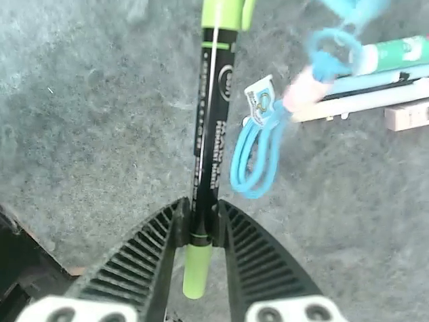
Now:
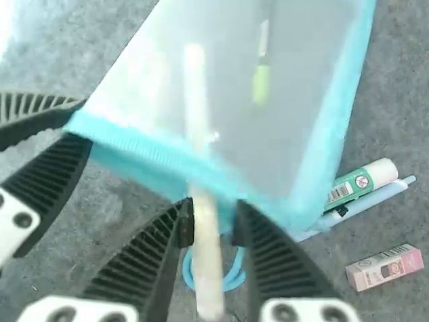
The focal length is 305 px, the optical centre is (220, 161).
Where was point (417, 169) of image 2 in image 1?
out of view
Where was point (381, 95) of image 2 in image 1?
out of view
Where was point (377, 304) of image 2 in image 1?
[409, 154]
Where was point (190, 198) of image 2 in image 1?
moved
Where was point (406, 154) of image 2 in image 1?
out of view
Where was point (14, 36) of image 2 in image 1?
out of view
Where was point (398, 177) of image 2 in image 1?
out of view
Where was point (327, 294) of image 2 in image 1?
on the gripper
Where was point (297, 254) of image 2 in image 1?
on the gripper
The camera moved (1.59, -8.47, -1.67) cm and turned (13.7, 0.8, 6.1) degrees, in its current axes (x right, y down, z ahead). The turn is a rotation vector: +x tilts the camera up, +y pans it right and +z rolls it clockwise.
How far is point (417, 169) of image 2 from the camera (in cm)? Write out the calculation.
Match in image 1: out of view, so can't triangulate
Depth by eye ~ 25.8 cm
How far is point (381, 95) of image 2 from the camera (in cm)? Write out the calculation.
Match in image 1: out of view, so can't triangulate
Depth by eye ~ 25.5 cm
